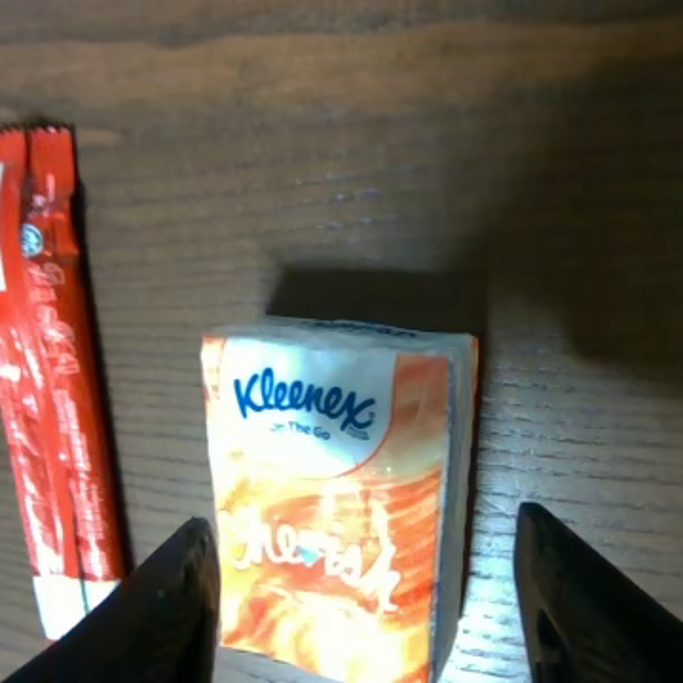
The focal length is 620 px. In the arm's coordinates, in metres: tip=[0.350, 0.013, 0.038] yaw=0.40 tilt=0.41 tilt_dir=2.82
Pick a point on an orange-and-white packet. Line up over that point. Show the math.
Orange-and-white packet: pixel (338, 397)
Spot straight below the gripper: (379, 519)
Gap right in the picture ≈ -0.007 m
Gap up in the picture ≈ 0.021 m
Picture right, in the arm's axes = (cos(yaw), sin(yaw)) = (cos(0.40), sin(0.40)) = (0.921, 0.389)
Picture up, in the arm's axes = (-sin(yaw), cos(yaw)) = (-0.389, 0.921)
Move = gap right * picture right + gap up * picture up = -0.007 * (0.921, 0.389) + 0.021 * (-0.389, 0.921) = (-0.015, 0.017) m
Target = tip + move = (0.350, 0.013) + (-0.015, 0.017) = (0.335, 0.030) m
Distance to move = sqrt((-0.015)^2 + 0.017^2) = 0.023 m
Lined up before the move (within 0.02 m)? 0.023 >= 0.02, so no
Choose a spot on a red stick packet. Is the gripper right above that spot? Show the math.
Red stick packet: pixel (18, 162)
Spot straight below the gripper: (379, 519)
Gap right in the picture ≈ -0.100 m
Gap up in the picture ≈ 0.068 m
Picture right, in the arm's axes = (cos(yaw), sin(yaw)) = (cos(0.40), sin(0.40)) = (0.921, 0.389)
Picture up, in the arm's axes = (-sin(yaw), cos(yaw)) = (-0.389, 0.921)
Move = gap right * picture right + gap up * picture up = -0.100 * (0.921, 0.389) + 0.068 * (-0.389, 0.921) = (-0.119, 0.024) m
Target = tip + move = (0.350, 0.013) + (-0.119, 0.024) = (0.231, 0.037) m
Distance to move = sqrt((-0.119)^2 + 0.024^2) = 0.121 m
Lined up (within 0.02 m)? 0.121 >= 0.02, so no
